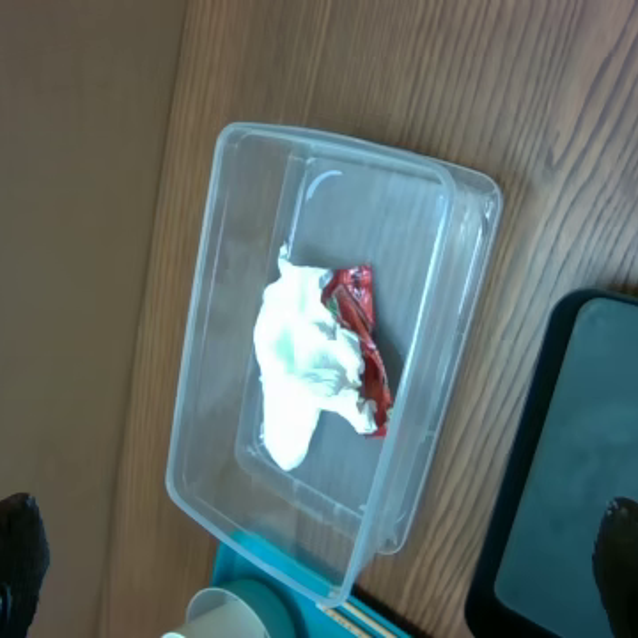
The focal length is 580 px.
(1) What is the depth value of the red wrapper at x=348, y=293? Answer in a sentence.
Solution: The camera is 46.7 centimetres from the red wrapper at x=348, y=293.
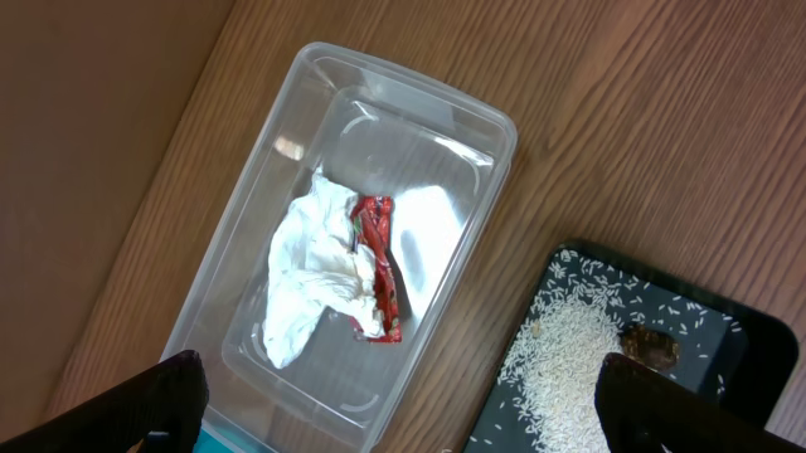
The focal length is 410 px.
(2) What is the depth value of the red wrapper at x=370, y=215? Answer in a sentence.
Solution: The camera is 38.9 centimetres from the red wrapper at x=370, y=215.
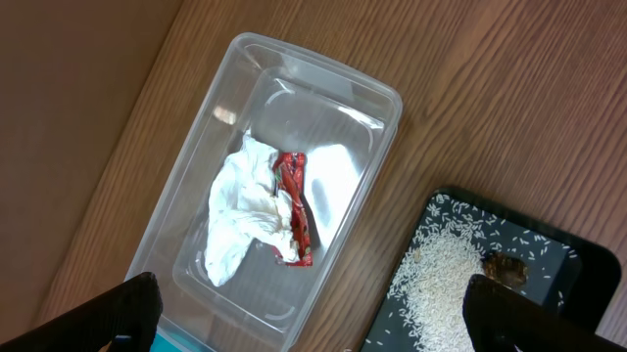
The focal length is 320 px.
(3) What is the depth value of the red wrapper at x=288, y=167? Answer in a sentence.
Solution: The camera is 38.9 centimetres from the red wrapper at x=288, y=167.
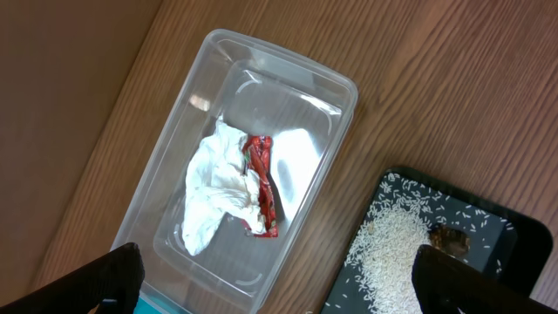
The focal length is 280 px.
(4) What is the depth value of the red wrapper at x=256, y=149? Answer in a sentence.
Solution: The camera is 38.8 centimetres from the red wrapper at x=256, y=149.
